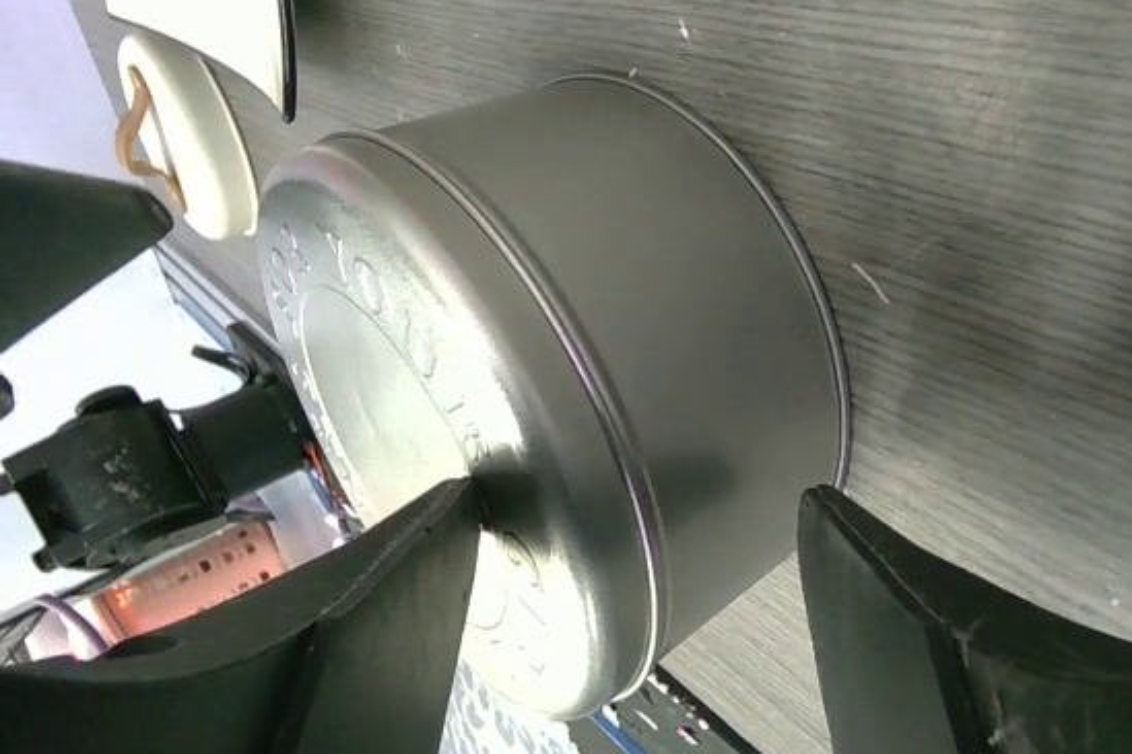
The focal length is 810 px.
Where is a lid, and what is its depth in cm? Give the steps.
Location: (434, 369)
Edges: (316, 147), (612, 696)
Span in the image = sqrt((612 - 316)^2 + (696 - 147)^2) = 624 px
Actual span: about 11.7 cm
Depth = focal length * actual span / span in the image = 810 * 11.7 / 624 = 15.2 cm
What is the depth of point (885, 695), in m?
0.10
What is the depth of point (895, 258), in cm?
14.4
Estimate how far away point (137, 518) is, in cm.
43.0
